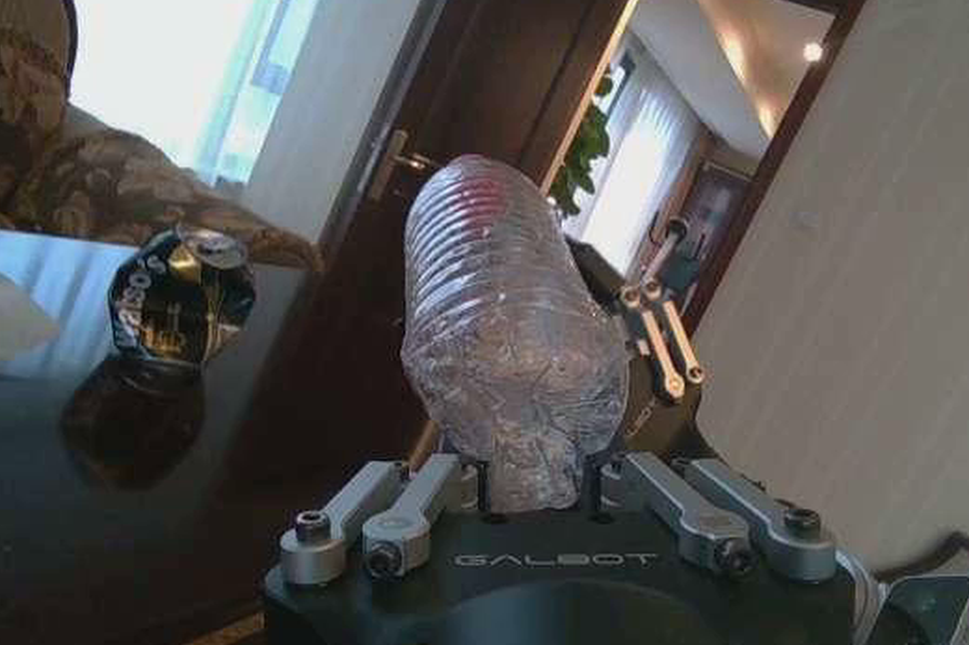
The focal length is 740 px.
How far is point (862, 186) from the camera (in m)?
2.330
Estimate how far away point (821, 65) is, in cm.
241.4
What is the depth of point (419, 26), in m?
2.285
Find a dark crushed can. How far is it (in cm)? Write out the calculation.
Position in the image: (183, 294)
Edges: (111, 281), (249, 311)
Size in pixels = sqrt((249 - 111)^2 + (311 - 281)^2) = 141 px
Physical size ≈ 9.6 cm
Distance = focal length * physical size / size in pixels = 740 * 9.6 / 141 = 50.4 cm
